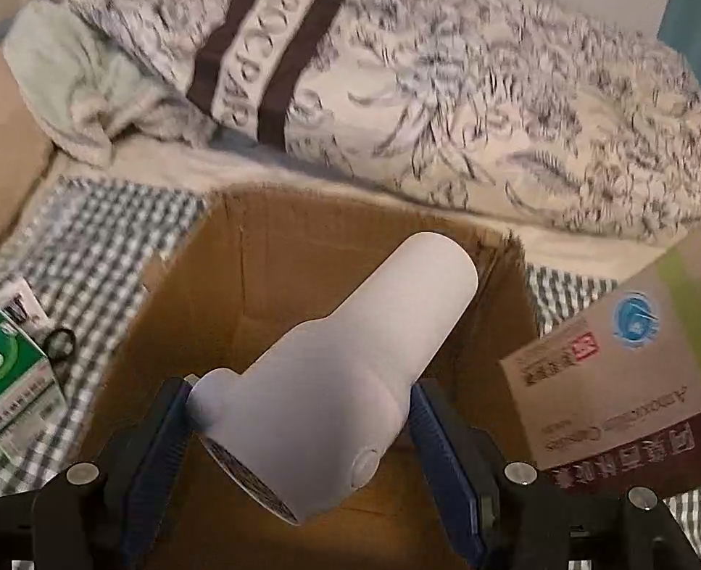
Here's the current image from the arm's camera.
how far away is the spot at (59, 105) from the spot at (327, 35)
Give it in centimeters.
37
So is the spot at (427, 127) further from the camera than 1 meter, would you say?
No
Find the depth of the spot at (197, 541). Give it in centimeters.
27
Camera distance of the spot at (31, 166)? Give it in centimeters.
47
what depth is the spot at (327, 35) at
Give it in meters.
0.47
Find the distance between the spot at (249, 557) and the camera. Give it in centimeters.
27
